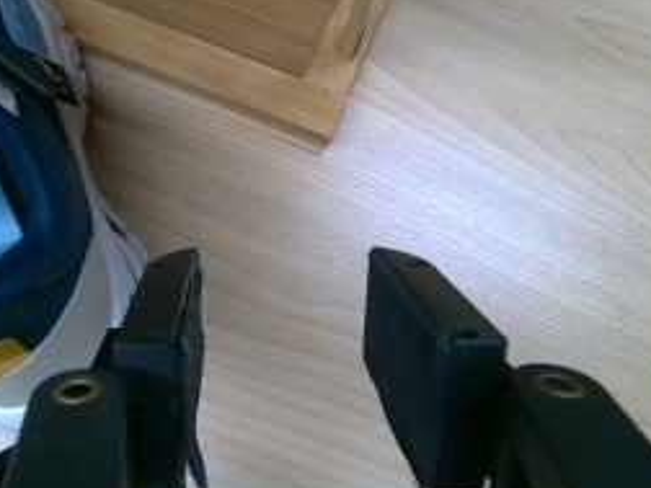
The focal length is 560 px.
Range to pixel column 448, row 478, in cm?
approximately 8.0 cm
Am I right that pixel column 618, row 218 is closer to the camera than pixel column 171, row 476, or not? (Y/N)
N
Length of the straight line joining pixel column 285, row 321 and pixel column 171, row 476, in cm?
approximately 14.5 cm
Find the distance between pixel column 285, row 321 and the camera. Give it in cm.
approximately 21.9 cm
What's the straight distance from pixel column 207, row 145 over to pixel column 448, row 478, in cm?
approximately 18.3 cm
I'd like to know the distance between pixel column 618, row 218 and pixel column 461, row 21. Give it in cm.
approximately 10.7 cm
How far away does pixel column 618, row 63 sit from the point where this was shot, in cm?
approximately 26.5 cm
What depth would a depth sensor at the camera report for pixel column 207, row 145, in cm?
approximately 23.3 cm
